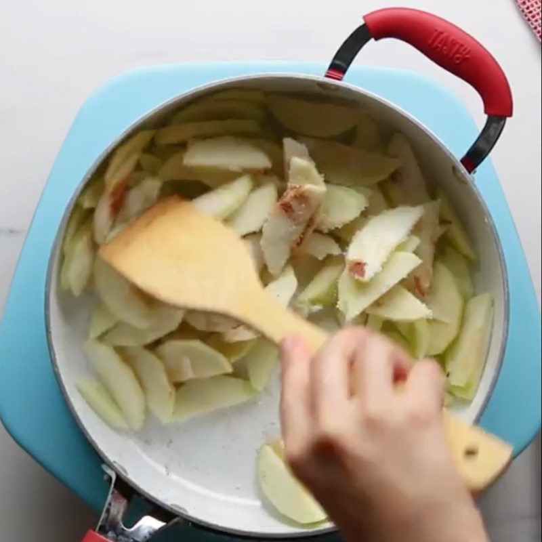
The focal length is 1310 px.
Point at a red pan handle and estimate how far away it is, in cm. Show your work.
Pixel: (446, 57)
Opposite edges: (365, 15), (511, 112)
Span in the image = √((511 - 365)² + (112 - 15)²) = 175 px
Real span ≈ 10.2 cm
Distance = focal length × real span / span in the image = 1310 × 10.2 / 175 = 76.4 cm
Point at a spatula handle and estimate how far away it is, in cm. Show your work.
Pixel: (460, 434)
Opposite edges: (253, 302), (501, 471)
Span in the image = √((501 - 253)² + (471 - 302)²) = 300 px
Real span ≈ 15.8 cm
Distance = focal length × real span / span in the image = 1310 × 15.8 / 300 = 69.0 cm
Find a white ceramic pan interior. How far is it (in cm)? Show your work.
Pixel: (236, 433)
Opposite edges: (131, 481), (466, 142)
Span in the image = √((466 - 131)² + (481 - 142)²) = 477 px
Real span ≈ 30.1 cm
Distance = focal length × real span / span in the image = 1310 × 30.1 / 477 = 82.7 cm
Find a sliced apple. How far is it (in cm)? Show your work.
Pixel: (293, 214)
Opposite edges: (271, 272), (311, 164)
Span in the image = √((311 - 271)² + (272 - 164)²) = 115 px
Real span ≈ 7.3 cm
Distance = focal length × real span / span in the image = 1310 × 7.3 / 115 = 83.2 cm
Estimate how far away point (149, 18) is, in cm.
90.6
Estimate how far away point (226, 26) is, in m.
0.913
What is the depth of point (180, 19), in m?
0.906
